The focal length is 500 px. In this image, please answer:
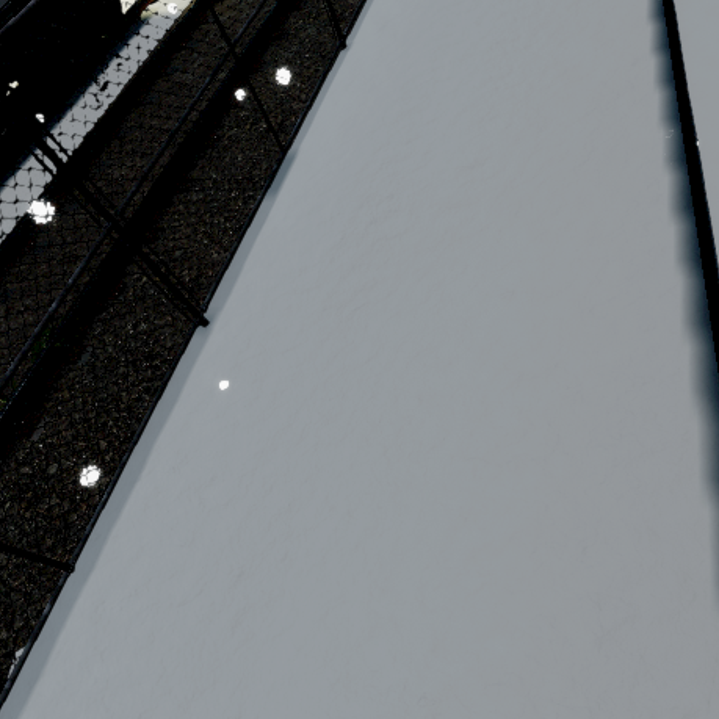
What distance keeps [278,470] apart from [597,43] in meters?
4.92

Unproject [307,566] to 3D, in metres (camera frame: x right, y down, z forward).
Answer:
(-0.32, 1.27, 2.99)

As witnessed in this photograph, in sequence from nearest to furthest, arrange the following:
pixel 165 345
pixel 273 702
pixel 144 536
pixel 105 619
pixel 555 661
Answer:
pixel 555 661
pixel 273 702
pixel 105 619
pixel 144 536
pixel 165 345

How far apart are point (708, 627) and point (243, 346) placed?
10.7 feet

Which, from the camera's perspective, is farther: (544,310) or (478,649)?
(544,310)

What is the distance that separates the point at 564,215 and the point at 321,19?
15.6 feet

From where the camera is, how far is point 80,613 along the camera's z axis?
9.70 feet

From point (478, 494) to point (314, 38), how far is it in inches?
239

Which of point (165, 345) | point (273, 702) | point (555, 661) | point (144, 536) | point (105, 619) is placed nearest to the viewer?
point (555, 661)

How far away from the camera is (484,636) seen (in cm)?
247

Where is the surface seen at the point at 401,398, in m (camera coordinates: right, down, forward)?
(0.28, 0.28, 3.47)

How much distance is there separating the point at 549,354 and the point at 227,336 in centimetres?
240

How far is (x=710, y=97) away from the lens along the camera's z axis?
135 inches

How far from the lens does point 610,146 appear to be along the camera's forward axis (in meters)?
4.19

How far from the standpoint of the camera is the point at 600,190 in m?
3.94

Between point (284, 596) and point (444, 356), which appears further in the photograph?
point (444, 356)

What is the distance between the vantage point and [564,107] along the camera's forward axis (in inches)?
184

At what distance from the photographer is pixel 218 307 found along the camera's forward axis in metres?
4.21

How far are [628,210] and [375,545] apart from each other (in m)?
2.91

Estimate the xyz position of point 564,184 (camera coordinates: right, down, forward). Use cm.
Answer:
(159, -136, 411)

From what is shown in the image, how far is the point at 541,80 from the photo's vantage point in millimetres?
5013

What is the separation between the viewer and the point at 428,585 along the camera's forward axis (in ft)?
8.85

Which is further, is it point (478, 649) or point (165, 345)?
point (165, 345)
